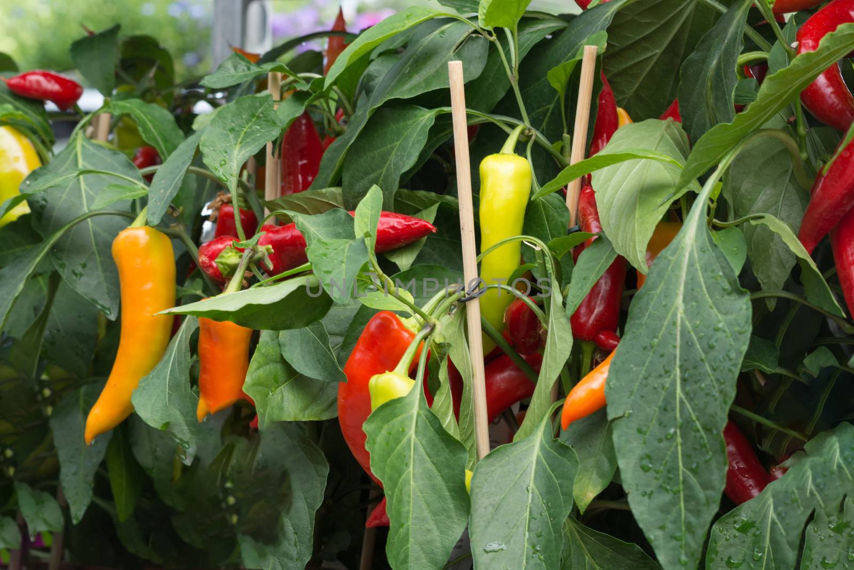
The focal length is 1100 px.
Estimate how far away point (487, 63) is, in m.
0.655
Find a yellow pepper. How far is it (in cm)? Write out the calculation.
Location: (500, 226)
Endpoints: (487, 353), (519, 125)
Apparent size = √((519 − 487)² + (353 − 125)²) = 230 px
True size ≈ 12.4 cm
Depth = focal length × true size / apparent size = 1100 × 12.4 / 230 = 59.3 cm
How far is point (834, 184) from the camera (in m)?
0.525
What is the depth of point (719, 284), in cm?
49.1
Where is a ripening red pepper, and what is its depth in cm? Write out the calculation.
Location: (386, 239)
Endpoints: (260, 244), (434, 226)
Apparent size = √((434 − 260)² + (244 − 226)²) = 175 px
True size ≈ 9.9 cm
Depth = focal length × true size / apparent size = 1100 × 9.9 / 175 = 62.2 cm
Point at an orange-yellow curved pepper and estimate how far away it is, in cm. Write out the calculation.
Location: (137, 321)
Endpoints: (89, 443), (155, 229)
Apparent size = √((155 − 89)² + (443 − 229)²) = 224 px
True size ≈ 13.3 cm
Depth = focal length × true size / apparent size = 1100 × 13.3 / 224 = 65.3 cm
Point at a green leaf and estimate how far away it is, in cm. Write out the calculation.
Location: (72, 203)
Endpoints: (71, 142), (110, 318)
Apparent size = √((110 − 71)² + (318 − 142)²) = 180 px
True size ≈ 11.5 cm
Depth = focal length × true size / apparent size = 1100 × 11.5 / 180 = 70.3 cm
